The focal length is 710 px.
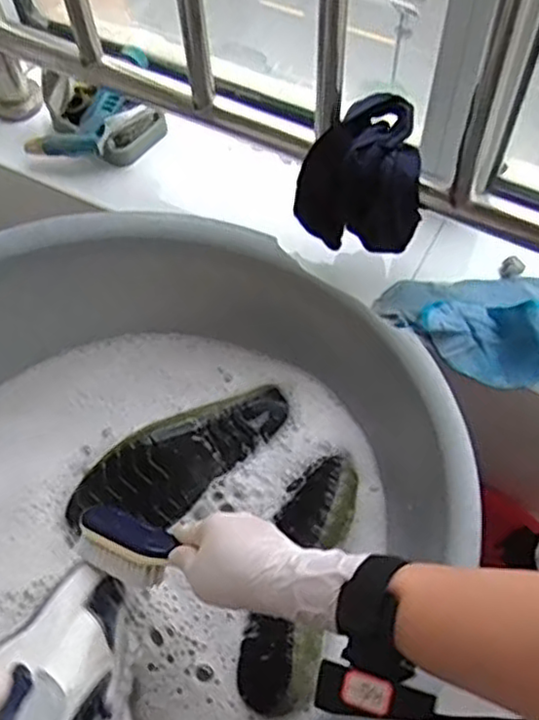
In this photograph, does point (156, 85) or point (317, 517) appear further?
point (156, 85)

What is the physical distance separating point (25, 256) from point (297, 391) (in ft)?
0.910

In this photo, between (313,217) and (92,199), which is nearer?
(313,217)

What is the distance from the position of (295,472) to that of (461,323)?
0.203 metres

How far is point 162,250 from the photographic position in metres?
0.671

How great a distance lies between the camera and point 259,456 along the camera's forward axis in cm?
66.6

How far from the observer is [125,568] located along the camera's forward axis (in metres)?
0.541

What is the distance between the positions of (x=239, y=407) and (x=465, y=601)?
0.345 m

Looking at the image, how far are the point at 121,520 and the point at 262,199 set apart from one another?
0.411m

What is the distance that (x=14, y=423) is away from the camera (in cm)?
68.7

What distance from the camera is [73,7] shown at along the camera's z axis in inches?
26.17

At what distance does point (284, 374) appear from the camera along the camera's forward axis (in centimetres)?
70.3

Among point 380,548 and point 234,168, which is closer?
point 380,548

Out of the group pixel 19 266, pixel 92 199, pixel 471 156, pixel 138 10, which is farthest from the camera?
pixel 138 10

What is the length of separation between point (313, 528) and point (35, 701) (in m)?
0.268

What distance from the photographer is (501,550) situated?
734mm

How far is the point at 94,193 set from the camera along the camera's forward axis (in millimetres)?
766

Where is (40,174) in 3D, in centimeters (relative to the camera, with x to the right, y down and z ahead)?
(-24.0, -19.3, 76.2)

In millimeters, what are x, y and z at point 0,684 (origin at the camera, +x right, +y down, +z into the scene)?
(-159, 191, 406)

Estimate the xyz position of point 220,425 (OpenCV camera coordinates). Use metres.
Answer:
(-0.046, 0.063, 0.668)

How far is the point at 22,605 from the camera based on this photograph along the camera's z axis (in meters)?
0.602

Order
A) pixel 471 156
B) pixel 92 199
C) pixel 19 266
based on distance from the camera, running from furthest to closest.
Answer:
pixel 92 199
pixel 19 266
pixel 471 156

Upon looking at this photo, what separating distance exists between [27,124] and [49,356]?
0.285 meters
